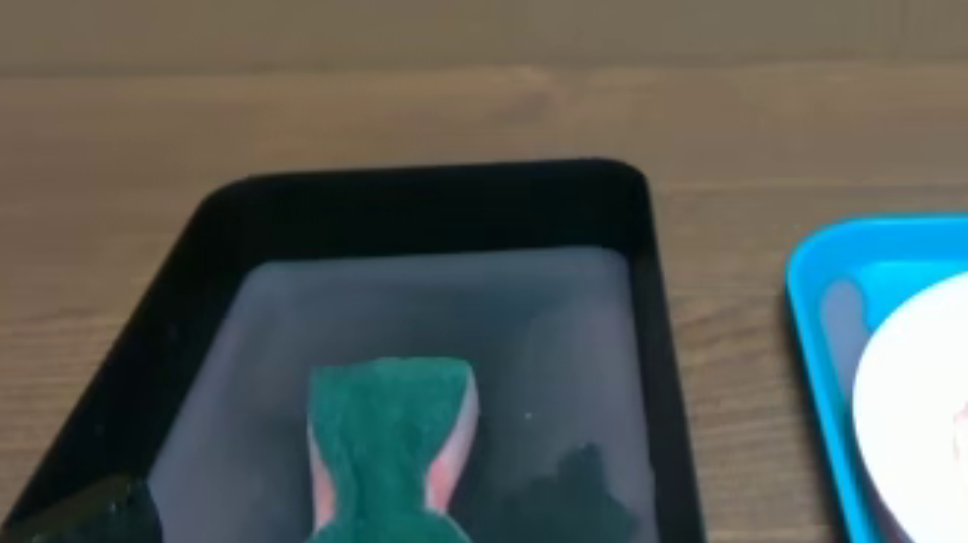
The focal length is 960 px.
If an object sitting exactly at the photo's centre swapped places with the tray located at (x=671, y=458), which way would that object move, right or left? right
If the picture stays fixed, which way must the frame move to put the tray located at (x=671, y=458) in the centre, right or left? right
